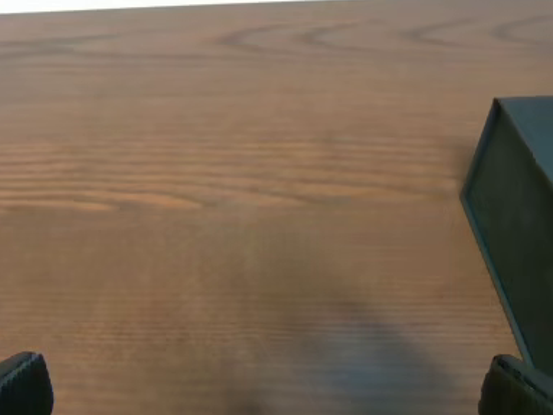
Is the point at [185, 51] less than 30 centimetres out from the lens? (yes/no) No.
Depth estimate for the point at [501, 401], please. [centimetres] 8.8 centimetres.
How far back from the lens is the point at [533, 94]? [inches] 16.6 inches.
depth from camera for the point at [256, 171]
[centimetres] 35.4 centimetres.
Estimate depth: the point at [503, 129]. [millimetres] 268 millimetres.
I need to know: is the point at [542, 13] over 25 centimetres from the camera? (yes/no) Yes.
